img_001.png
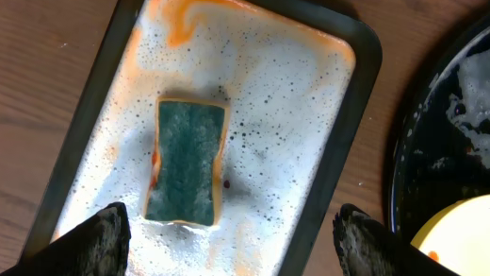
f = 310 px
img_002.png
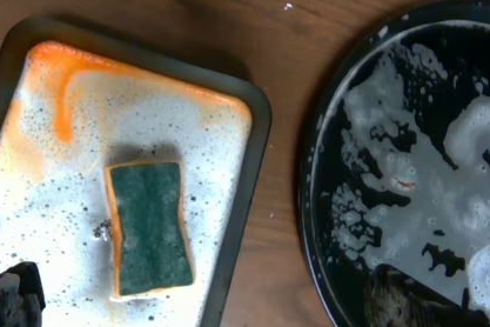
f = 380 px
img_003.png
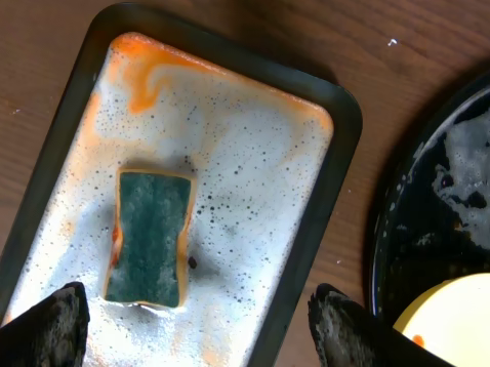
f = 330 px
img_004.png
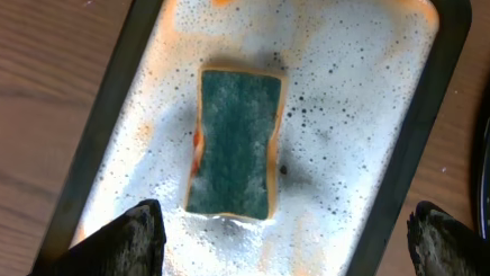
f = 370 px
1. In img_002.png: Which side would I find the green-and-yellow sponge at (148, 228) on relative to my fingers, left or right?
left
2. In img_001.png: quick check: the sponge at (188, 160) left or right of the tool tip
left
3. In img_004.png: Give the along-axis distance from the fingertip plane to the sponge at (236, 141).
11.3 cm
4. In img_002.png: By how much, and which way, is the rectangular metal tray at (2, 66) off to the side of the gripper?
left 14.0 cm
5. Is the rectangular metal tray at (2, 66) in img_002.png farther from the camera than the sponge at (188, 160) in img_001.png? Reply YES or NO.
YES
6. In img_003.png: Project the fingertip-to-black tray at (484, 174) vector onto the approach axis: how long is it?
16.4 cm
